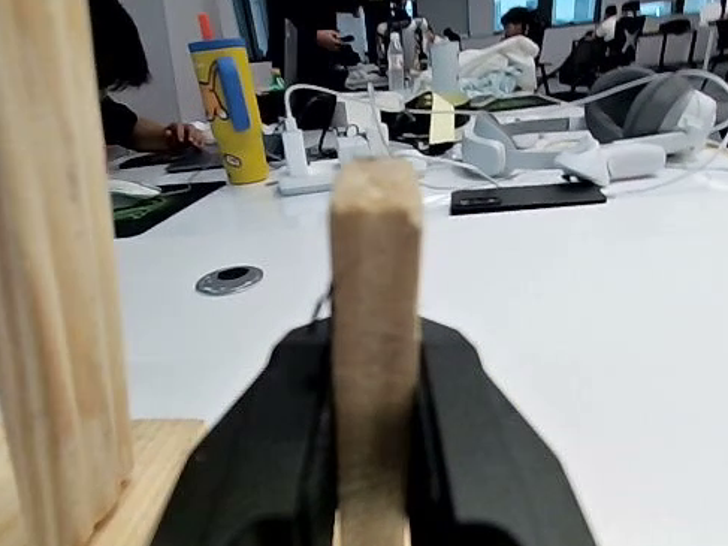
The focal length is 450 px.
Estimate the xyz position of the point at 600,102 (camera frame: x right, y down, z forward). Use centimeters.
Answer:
(34.6, -24.8, 69.7)

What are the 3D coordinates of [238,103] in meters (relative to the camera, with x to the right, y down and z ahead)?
(-0.190, -0.254, 0.714)

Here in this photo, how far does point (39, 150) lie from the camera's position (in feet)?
0.353

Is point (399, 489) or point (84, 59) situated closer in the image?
point (399, 489)

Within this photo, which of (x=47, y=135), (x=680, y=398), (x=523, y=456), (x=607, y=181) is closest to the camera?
(x=523, y=456)

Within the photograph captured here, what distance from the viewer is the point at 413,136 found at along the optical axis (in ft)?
3.103

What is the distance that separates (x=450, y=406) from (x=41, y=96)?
11.2cm

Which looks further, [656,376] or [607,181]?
[607,181]

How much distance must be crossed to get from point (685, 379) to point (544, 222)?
0.229 metres

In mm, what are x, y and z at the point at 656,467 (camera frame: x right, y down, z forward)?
(111, 74, 167)

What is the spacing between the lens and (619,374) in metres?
0.216

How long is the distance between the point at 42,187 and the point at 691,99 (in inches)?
26.63

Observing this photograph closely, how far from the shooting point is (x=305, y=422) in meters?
0.063

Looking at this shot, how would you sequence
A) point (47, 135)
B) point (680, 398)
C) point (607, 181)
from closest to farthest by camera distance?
1. point (47, 135)
2. point (680, 398)
3. point (607, 181)

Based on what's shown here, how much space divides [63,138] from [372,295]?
0.095 m

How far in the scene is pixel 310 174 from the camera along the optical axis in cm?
67.2

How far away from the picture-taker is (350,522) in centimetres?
7.6

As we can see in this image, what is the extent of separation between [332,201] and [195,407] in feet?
0.581

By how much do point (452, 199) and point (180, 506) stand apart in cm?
47.2

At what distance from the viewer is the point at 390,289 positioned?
6.4cm

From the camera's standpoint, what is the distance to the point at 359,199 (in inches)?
2.46

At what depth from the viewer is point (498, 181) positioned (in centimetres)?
58.0
